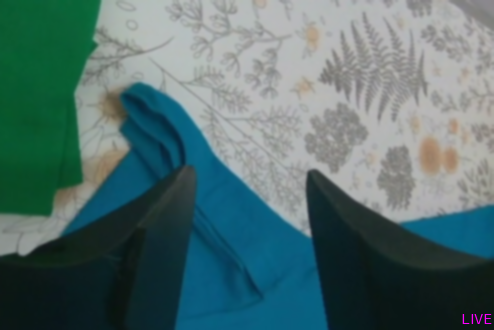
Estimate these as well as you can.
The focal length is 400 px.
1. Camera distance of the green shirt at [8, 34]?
7.0 inches
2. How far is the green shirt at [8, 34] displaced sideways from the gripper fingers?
4.3 inches to the left
